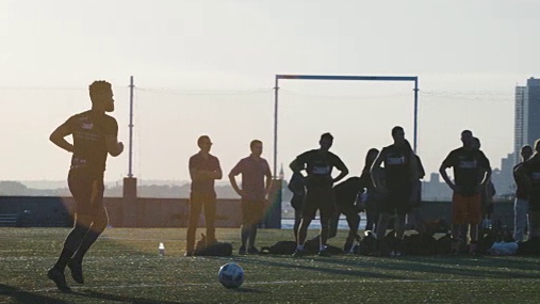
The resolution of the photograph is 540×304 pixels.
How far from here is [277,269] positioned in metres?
16.4

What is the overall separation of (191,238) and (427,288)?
7902 mm

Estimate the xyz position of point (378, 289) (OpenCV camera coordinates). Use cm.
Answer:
(97, 123, 1268)

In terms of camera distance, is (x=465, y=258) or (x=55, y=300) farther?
(x=465, y=258)

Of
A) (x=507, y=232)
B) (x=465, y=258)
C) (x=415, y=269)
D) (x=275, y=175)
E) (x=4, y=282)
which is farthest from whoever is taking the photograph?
(x=275, y=175)

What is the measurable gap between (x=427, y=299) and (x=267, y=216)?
94.7 ft

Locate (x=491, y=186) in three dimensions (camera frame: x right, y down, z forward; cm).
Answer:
(413, 64, 2641)

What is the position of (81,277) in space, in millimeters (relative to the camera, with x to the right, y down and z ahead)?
(-1690, 1127, 12653)

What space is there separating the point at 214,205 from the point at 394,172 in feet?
8.86

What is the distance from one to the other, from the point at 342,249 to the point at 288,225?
73.2 feet

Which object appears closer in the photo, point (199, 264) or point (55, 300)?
point (55, 300)

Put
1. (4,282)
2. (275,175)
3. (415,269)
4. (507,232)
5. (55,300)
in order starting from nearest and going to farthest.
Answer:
(55,300) < (4,282) < (415,269) < (507,232) < (275,175)

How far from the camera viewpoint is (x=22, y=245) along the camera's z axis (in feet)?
76.7

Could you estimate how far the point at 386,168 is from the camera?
2069cm

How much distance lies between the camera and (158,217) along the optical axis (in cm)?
4258

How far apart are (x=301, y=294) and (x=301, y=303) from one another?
0.94 metres

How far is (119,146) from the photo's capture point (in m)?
12.6

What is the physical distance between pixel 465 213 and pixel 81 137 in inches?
404

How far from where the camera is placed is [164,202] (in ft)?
141

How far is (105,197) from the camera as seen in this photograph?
4318 cm

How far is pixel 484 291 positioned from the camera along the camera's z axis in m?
12.6

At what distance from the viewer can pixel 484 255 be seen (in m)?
21.5
